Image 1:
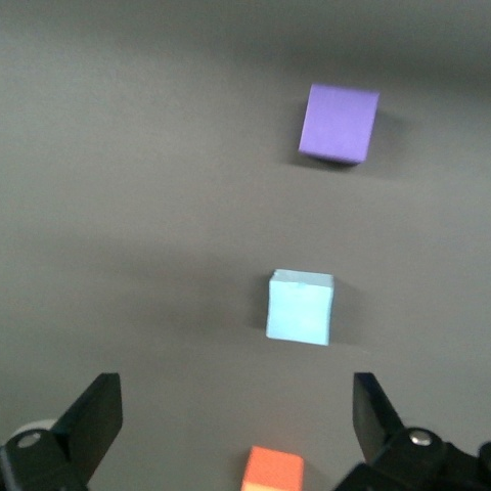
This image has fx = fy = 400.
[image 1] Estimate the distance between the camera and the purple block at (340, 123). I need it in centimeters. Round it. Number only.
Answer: 37
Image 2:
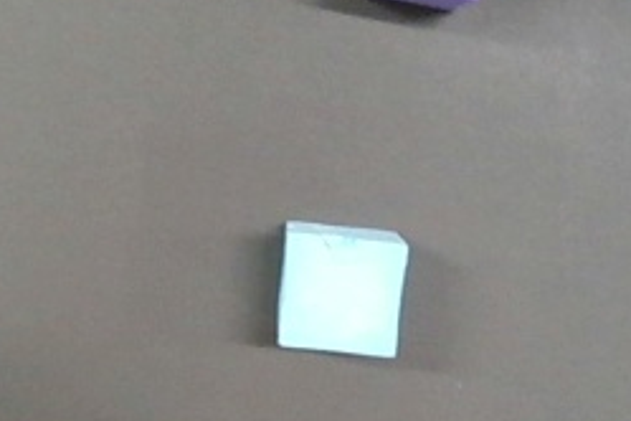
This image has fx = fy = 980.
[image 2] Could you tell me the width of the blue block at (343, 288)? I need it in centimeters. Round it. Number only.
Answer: 6
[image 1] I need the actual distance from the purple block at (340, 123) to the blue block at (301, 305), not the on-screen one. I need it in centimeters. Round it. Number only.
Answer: 18
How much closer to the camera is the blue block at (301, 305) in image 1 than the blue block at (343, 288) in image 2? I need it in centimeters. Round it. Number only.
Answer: 11
